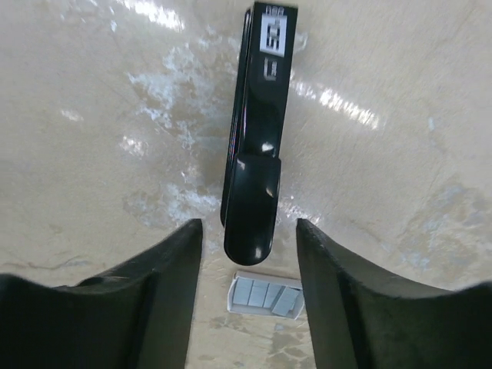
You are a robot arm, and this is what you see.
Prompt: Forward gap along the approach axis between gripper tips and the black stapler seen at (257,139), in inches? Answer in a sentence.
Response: Measured along the approach axis, the fingertips are short of the black stapler seen at (257,139) by 1.7 in.

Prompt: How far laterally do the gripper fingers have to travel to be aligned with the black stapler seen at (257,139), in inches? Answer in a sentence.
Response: The horizontal offset in the image from the tool tip to the black stapler seen at (257,139) is 0.2 in to the right.

